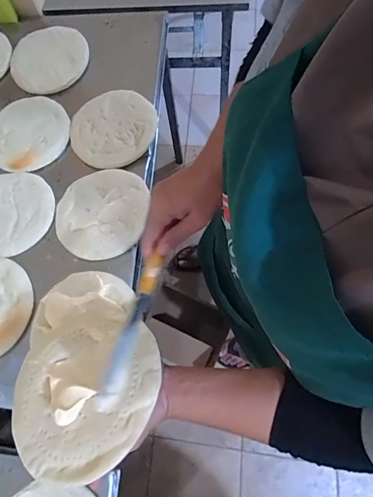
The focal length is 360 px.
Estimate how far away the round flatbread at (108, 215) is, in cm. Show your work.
Edges: (55, 215), (146, 215)
Real size ≈ 18.7 cm
Size in the image = 146 − 55 = 91 px
Depth = focal length × real size / size in the image = 360 × 18.7 / 91 = 74.0 cm
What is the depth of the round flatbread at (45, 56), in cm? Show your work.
Edges: (10, 60), (89, 60)
Real size ≈ 20.1 cm
Size in the image = 89 − 10 = 79 px
Depth = focal length × real size / size in the image = 360 × 20.1 / 79 = 91.6 cm
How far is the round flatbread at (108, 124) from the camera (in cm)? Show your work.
Edges: (70, 128), (157, 128)
Real size ≈ 19.8 cm
Size in the image = 157 − 70 = 87 px
Depth = focal length × real size / size in the image = 360 × 19.8 / 87 = 81.9 cm
